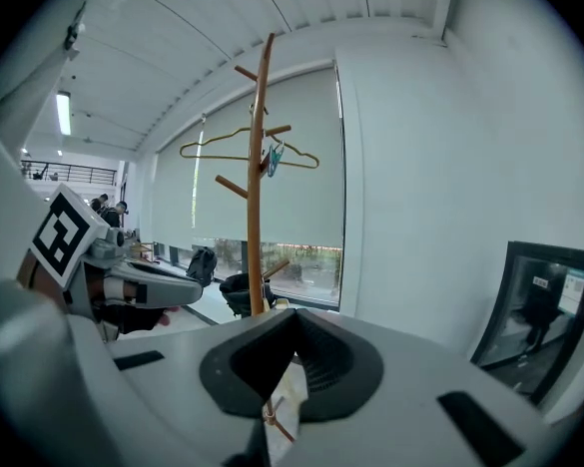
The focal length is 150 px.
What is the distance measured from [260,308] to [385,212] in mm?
739

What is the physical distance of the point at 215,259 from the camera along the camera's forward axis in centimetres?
167.4

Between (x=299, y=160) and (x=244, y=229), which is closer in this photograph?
(x=299, y=160)

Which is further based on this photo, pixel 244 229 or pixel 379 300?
pixel 244 229

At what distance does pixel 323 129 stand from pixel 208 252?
5.749ft

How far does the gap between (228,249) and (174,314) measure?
3.542 feet

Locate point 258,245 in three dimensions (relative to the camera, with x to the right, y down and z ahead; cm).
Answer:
(-8.5, 3.1, 36.9)

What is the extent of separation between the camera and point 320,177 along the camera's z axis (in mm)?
1049

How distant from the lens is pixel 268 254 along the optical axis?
1.46m

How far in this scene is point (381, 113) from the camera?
671 mm

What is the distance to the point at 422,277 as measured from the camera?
627 millimetres

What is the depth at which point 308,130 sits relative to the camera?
107.0 centimetres

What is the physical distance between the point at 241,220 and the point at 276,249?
43.6 cm

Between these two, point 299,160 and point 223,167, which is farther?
point 223,167

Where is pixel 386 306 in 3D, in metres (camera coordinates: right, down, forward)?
(0.532, 0.413, 0.708)

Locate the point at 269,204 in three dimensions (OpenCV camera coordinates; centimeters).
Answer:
(-19.2, -24.6, 123.0)

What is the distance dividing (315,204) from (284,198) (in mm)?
267

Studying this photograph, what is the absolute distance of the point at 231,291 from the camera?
1044mm

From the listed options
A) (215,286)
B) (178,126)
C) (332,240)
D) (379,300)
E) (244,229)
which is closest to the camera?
(379,300)

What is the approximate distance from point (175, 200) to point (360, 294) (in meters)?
2.61

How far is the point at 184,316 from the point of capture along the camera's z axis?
1.42 metres

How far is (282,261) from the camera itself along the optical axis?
0.41m

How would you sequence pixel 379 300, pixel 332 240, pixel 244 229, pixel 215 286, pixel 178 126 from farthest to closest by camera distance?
1. pixel 178 126
2. pixel 215 286
3. pixel 244 229
4. pixel 332 240
5. pixel 379 300
